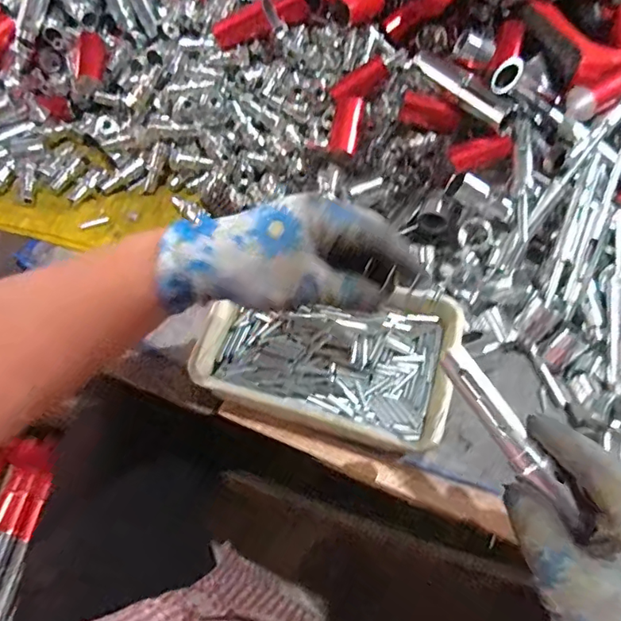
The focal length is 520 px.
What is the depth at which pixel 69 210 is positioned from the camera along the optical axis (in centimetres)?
53.7

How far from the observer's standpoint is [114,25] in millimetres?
632

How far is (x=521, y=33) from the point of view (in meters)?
0.52

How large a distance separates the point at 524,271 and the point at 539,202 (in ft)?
0.21

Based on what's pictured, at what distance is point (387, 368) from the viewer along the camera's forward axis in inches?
17.53

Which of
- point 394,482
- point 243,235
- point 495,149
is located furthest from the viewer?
point 495,149

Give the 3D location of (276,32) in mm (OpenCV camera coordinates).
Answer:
(-35, -289, 538)

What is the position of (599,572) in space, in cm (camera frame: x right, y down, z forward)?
(13.3, 12.1, 23.9)

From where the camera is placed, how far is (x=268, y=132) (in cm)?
53.6

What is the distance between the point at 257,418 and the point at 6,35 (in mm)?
520

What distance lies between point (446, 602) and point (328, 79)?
2.577ft

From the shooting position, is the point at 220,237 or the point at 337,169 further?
the point at 337,169

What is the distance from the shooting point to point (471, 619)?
0.79 meters

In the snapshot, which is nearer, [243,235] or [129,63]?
[243,235]

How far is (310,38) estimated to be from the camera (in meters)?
0.56

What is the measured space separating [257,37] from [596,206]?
0.37 metres

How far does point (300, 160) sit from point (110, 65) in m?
0.24

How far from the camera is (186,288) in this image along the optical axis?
0.999 feet

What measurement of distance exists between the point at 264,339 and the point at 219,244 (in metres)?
0.17

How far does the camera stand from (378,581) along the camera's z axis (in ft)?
2.97

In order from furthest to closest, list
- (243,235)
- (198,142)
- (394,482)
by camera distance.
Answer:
(198,142)
(394,482)
(243,235)

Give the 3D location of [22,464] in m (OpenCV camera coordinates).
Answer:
(-0.487, 0.261, 0.876)

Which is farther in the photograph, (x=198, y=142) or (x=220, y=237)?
(x=198, y=142)
